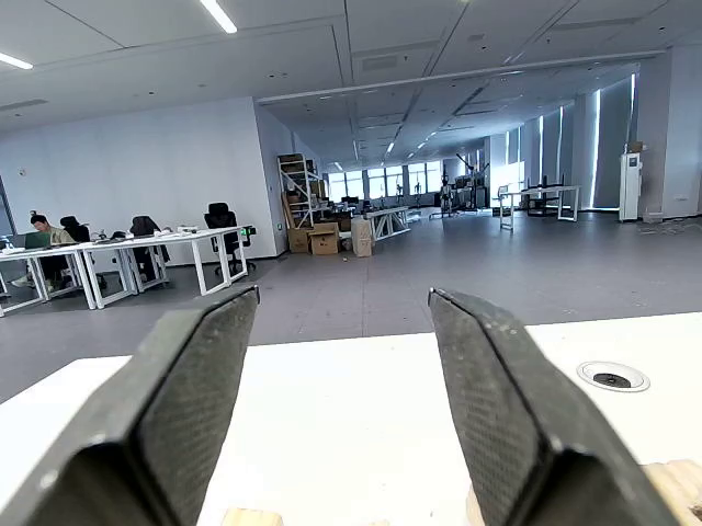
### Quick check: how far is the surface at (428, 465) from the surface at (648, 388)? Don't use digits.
Twenty-three centimetres

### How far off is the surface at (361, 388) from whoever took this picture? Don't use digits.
Thirty-six centimetres

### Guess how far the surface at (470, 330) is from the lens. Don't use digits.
Seven centimetres

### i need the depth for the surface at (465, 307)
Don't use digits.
Eight centimetres

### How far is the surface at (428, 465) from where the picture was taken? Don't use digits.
Twenty-five centimetres

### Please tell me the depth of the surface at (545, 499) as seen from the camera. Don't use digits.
Five centimetres

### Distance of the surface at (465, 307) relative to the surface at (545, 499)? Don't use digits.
Four centimetres

